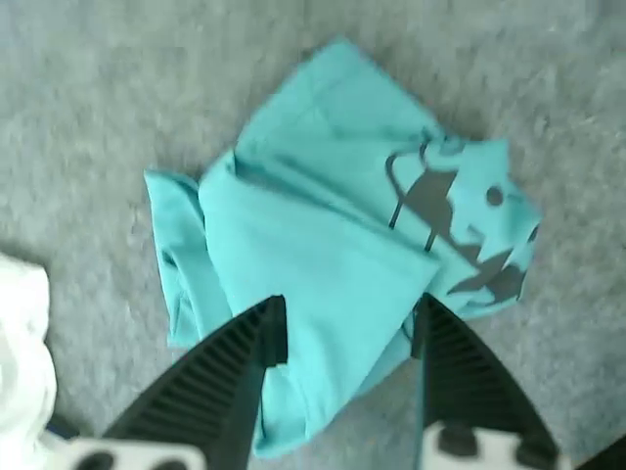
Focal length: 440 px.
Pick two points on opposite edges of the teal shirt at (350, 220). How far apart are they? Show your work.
True size ≈ 19.8 cm
Edge pixels: (168, 342), (470, 141)
Size in the image = √((470 - 168)² + (342 - 141)²) = 363 px
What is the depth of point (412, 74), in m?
0.240
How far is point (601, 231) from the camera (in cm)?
24.1
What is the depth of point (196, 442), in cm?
8.0
